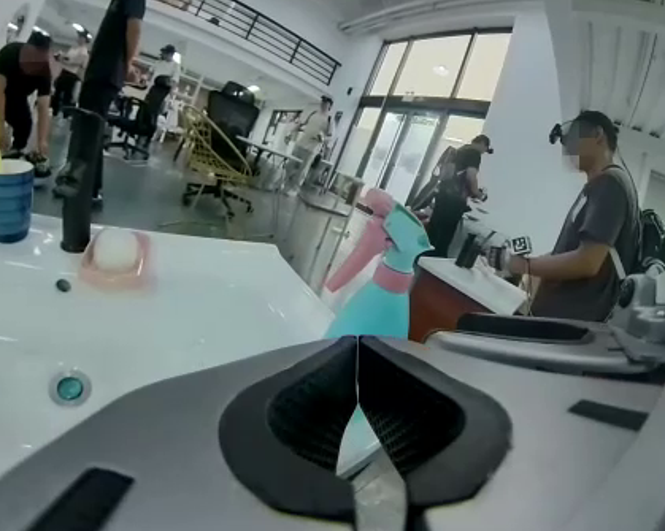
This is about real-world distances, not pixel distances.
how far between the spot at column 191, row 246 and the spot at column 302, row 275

That's roughly 1.17 m.

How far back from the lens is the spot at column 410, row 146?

About 4.00 m from the camera.

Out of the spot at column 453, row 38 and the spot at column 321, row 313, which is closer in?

It's the spot at column 321, row 313.

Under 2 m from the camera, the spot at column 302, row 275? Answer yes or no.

Yes.

